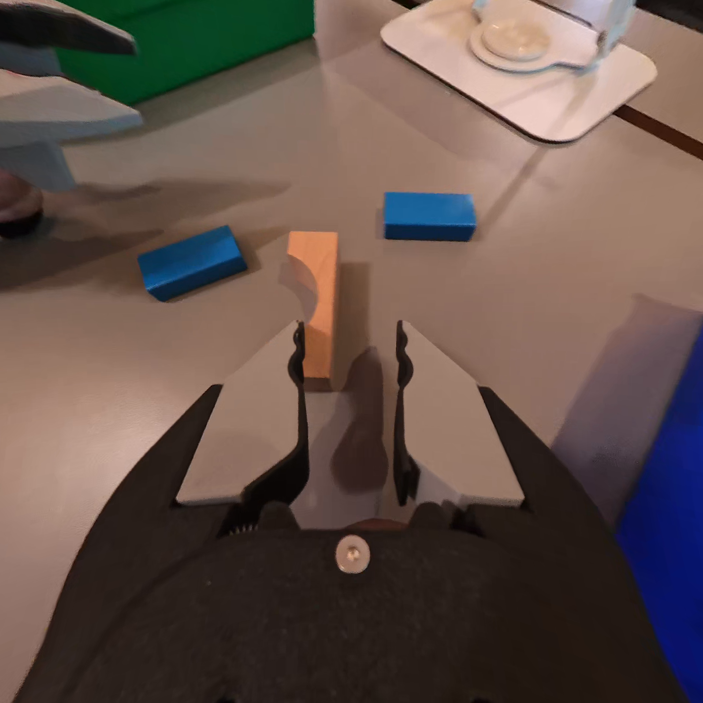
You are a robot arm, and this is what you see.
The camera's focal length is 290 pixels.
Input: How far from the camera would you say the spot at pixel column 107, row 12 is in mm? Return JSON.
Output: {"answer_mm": 212}
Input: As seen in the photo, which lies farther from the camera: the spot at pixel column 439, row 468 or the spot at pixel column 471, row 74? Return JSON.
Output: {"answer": "spot at pixel column 471, row 74"}
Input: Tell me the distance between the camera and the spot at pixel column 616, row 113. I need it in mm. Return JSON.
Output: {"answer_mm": 257}
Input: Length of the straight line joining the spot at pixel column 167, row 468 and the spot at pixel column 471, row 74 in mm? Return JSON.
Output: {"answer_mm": 381}
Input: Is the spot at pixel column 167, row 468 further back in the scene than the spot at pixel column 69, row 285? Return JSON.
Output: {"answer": false}
